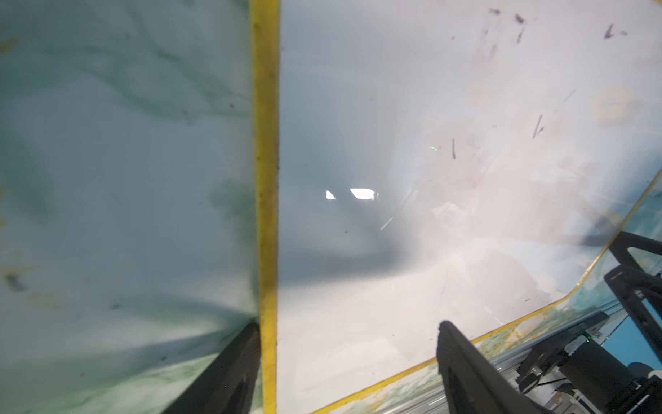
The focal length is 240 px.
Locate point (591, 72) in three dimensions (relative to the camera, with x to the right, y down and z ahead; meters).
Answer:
(0.101, -0.049, 0.086)

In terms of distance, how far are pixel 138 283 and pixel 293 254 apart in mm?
40

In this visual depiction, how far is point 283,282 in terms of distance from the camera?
0.08m

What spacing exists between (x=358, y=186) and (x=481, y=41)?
52 millimetres

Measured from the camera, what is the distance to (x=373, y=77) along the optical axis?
60mm

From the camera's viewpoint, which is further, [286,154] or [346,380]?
[346,380]

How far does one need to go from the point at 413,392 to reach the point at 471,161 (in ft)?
0.60

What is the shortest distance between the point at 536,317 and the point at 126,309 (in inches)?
12.29

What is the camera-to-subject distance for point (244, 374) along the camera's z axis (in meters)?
0.09

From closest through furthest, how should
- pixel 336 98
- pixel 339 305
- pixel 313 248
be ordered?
pixel 336 98
pixel 313 248
pixel 339 305

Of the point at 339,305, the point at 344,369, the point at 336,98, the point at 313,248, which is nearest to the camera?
the point at 336,98

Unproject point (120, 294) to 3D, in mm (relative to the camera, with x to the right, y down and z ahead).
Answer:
(-54, 21, 66)

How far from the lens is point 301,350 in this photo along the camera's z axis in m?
0.11

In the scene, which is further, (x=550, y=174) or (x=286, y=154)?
(x=550, y=174)

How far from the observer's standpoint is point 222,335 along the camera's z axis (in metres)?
0.09

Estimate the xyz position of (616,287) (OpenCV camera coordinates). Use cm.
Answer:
(26.4, 7.0, 21.2)

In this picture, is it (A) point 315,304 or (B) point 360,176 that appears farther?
(A) point 315,304

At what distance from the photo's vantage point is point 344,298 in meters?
0.10

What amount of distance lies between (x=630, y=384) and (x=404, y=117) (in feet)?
1.49

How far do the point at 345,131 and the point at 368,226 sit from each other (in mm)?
34

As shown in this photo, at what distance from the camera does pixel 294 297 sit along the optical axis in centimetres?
8.9

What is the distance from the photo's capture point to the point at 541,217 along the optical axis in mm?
129

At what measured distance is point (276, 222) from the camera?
2.81 inches
